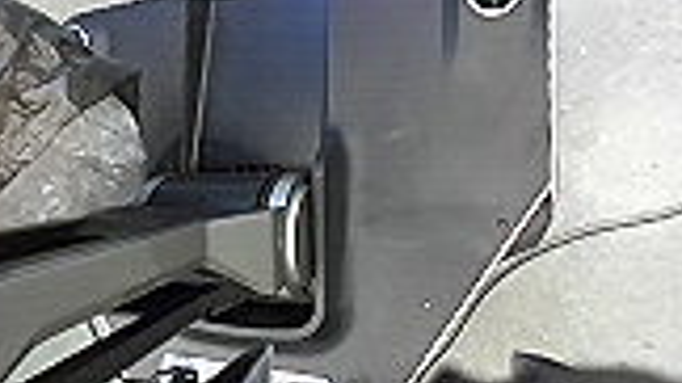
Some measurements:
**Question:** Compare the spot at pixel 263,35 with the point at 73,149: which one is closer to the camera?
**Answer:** The point at 73,149.

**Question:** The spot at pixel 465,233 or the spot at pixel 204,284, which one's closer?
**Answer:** The spot at pixel 204,284.

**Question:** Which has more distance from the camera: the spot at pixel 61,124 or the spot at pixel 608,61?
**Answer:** The spot at pixel 608,61.

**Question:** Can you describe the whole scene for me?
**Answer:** A dark, angular arm reaches in from the left and ends at a rounded joint with a pale metallic rim, in front of a broad dark grey surface with a bluish tint near the top. Something crinkled and shiny, brownish and silvery, sits at the upper left, while a pale surface fills the right side beyond a light-edged border. Part of a round black-and-white mark shows at the top, and there are dark, blurry shapes along the bottom right.

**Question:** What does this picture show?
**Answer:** It's a blurry close-up of a dark mechanical arm with a rounded, silver-rimmed joint, set against a dark grey panel-like surface with pale areas to the right.

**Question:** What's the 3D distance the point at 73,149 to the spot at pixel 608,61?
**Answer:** 677 mm.

